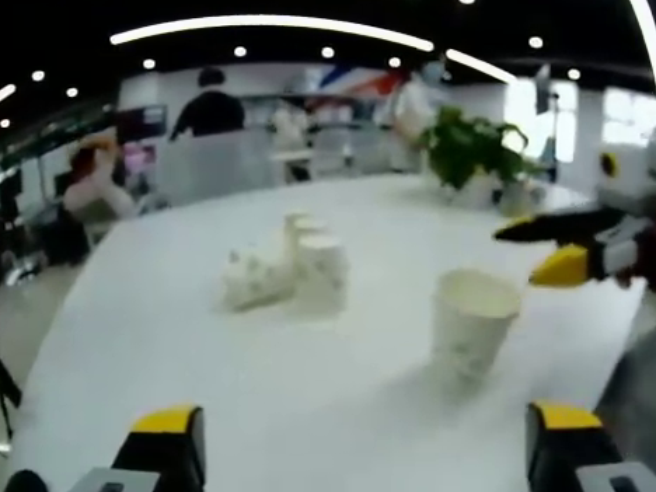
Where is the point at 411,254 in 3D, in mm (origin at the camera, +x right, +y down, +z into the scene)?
(144, 13, 504)

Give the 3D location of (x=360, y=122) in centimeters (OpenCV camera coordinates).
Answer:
(56.1, -229.4, 517.5)

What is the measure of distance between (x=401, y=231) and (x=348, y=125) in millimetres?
5040

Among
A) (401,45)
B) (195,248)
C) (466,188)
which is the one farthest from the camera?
(401,45)

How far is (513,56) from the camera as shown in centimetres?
363.3

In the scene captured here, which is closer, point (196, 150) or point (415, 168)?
point (196, 150)

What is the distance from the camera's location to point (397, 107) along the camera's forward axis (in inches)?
62.01

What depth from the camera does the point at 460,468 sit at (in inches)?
5.82

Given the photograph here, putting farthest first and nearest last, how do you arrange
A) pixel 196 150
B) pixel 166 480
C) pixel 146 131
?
pixel 146 131 → pixel 196 150 → pixel 166 480

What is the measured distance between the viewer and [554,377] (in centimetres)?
20.8

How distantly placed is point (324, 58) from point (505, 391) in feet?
19.840

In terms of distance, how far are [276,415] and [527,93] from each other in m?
6.241

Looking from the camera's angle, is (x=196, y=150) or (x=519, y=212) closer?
(x=519, y=212)

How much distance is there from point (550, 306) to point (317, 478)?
0.366 metres

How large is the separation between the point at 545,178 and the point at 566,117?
3.630m

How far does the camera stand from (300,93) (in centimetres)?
499.4

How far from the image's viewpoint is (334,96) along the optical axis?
17.195 feet

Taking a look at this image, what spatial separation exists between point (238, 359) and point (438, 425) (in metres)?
0.197

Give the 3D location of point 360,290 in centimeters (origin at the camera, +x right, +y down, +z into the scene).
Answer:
(4.4, 6.0, 39.4)

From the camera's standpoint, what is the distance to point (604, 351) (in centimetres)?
22.0

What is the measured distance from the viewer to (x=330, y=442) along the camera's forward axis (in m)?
0.184

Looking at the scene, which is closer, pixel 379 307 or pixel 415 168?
pixel 379 307

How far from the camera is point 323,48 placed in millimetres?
4832
